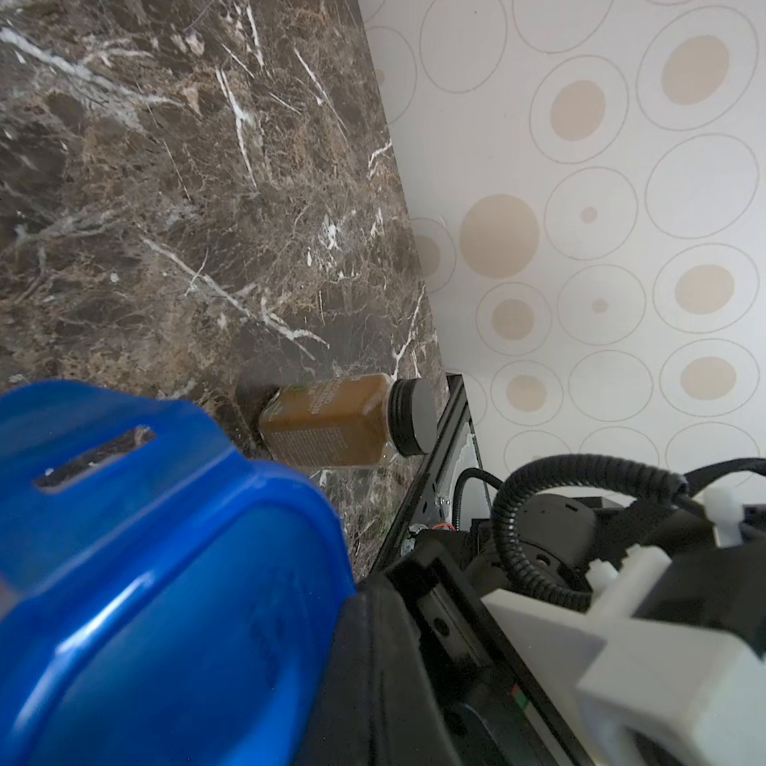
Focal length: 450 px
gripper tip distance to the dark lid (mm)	155
